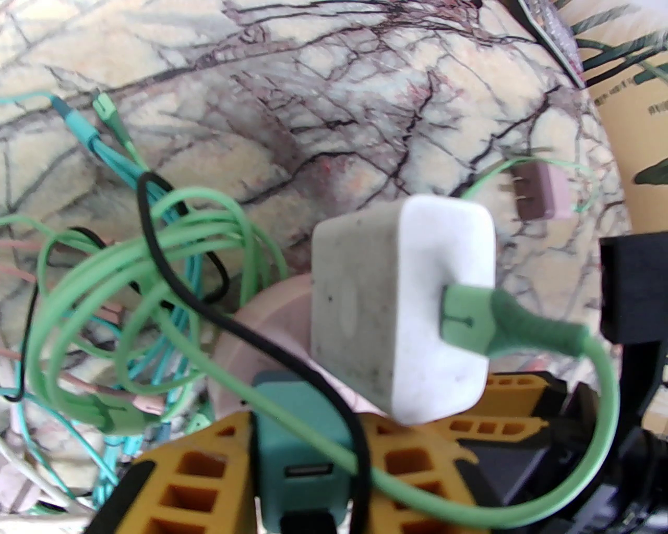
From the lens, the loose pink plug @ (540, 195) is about 19 centimeters away.
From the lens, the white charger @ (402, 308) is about 7 centimeters away.
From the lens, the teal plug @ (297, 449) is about 7 centimeters away.
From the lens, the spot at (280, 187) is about 17 centimeters away.
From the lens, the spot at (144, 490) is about 5 centimeters away.
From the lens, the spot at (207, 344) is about 15 centimeters away.
